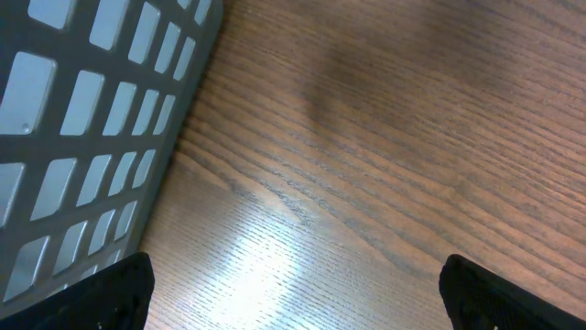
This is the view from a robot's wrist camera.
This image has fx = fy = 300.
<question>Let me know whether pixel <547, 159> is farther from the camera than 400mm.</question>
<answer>No</answer>
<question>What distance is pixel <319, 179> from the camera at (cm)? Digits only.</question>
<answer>22.6</answer>
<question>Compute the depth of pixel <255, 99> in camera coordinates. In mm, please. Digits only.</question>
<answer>230</answer>
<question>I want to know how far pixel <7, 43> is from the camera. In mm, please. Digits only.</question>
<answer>83</answer>
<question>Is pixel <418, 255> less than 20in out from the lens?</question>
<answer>Yes</answer>
